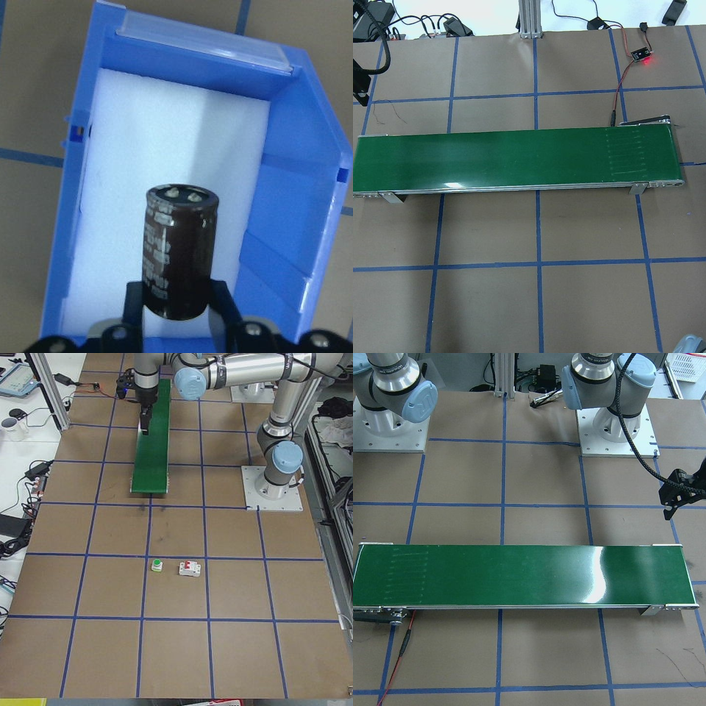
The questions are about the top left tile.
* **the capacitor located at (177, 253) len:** 6.0 cm
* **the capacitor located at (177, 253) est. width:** 3.1 cm
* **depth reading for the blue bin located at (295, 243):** 30.3 cm
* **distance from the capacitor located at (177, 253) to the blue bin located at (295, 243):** 20.0 cm
